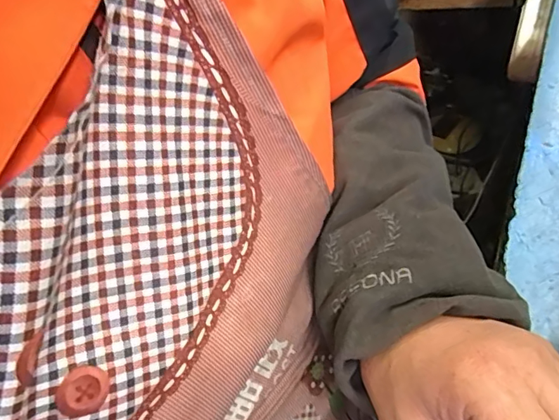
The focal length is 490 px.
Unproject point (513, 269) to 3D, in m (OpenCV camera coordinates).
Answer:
(0.150, 0.038, 0.301)

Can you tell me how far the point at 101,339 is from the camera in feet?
0.55

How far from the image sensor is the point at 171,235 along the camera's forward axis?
180 millimetres

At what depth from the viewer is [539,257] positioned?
30.5 cm

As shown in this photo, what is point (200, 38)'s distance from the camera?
0.18 m

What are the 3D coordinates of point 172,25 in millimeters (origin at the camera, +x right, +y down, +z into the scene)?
(-34, -59, 171)

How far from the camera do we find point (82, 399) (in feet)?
0.53

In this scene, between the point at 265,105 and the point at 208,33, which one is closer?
the point at 208,33

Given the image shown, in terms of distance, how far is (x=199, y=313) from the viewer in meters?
0.19

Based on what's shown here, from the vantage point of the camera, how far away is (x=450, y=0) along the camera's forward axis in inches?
31.11

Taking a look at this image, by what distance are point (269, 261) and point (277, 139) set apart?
0.05 m

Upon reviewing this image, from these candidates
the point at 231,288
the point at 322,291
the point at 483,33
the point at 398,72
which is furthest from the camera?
the point at 483,33

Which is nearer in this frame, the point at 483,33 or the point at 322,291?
the point at 322,291

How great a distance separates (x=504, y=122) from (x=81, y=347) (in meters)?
1.32

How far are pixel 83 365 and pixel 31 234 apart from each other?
54 mm

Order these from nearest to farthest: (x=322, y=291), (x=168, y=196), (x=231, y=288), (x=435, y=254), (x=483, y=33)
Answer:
(x=168, y=196) → (x=231, y=288) → (x=435, y=254) → (x=322, y=291) → (x=483, y=33)

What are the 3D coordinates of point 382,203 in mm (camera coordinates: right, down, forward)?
(61, -4, 289)

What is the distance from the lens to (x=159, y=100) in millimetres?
174

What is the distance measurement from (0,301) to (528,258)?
291mm

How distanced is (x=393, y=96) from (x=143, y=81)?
0.22 metres

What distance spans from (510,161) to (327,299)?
1.16 m

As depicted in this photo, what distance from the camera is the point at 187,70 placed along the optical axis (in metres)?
0.18

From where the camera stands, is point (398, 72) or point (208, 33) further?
point (398, 72)
